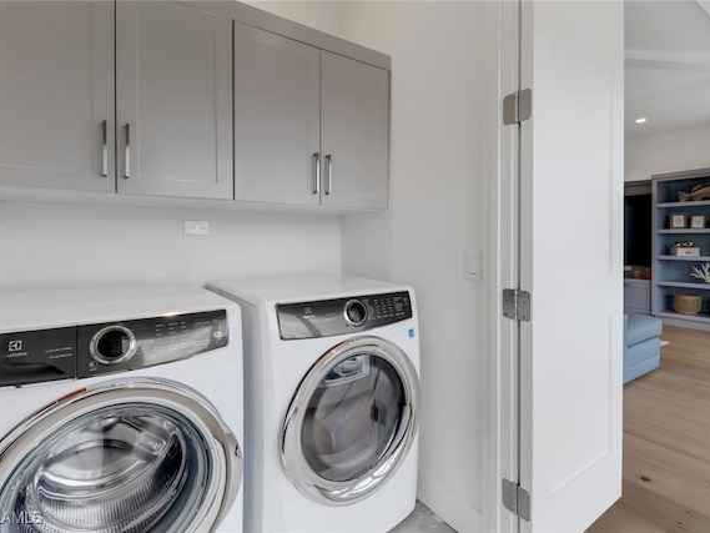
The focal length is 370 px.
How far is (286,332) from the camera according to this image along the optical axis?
120 cm

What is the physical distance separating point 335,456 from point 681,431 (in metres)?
2.36

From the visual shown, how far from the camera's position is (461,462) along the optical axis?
153 centimetres

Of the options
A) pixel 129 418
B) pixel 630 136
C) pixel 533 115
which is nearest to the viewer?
pixel 129 418

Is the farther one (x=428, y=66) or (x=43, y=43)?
(x=428, y=66)

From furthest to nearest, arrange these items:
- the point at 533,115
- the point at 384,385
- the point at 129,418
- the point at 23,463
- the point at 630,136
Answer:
1. the point at 630,136
2. the point at 384,385
3. the point at 533,115
4. the point at 129,418
5. the point at 23,463

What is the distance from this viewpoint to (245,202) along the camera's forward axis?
1.58 meters

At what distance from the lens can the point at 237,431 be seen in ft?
3.69

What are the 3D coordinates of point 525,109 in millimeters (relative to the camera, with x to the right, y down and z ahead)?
(575, -528, 1259)

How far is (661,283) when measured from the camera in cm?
533

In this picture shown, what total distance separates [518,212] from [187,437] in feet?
4.14

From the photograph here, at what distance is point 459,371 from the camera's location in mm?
1529

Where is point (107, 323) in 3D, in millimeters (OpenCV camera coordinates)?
(-620, 144, 941)

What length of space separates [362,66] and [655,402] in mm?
3087

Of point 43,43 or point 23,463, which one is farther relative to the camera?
point 43,43

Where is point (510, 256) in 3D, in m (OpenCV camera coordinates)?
(0.54, -0.03, 1.31)

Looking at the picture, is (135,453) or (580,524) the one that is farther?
(580,524)

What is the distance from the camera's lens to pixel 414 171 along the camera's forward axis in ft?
5.67

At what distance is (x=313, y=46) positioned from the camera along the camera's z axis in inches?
65.5

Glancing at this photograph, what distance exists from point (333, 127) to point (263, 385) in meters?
1.17

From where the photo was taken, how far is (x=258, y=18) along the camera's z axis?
1.51 meters

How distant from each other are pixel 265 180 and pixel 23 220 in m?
0.94

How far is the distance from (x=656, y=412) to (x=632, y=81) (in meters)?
3.16
